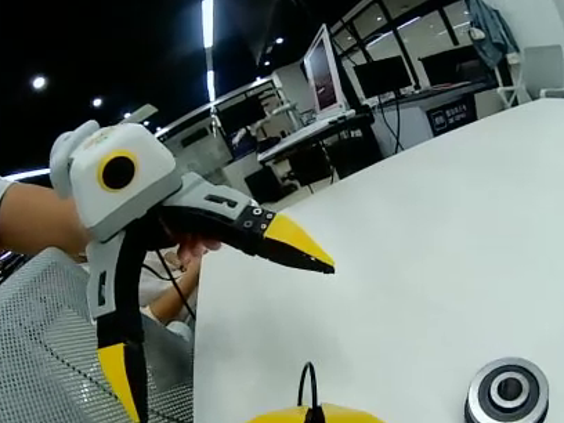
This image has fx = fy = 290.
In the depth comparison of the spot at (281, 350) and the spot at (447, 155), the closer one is the spot at (281, 350).
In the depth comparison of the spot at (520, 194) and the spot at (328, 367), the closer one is the spot at (328, 367).
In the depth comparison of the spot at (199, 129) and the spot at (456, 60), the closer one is the spot at (456, 60).
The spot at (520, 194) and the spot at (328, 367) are 28.2 cm apart.
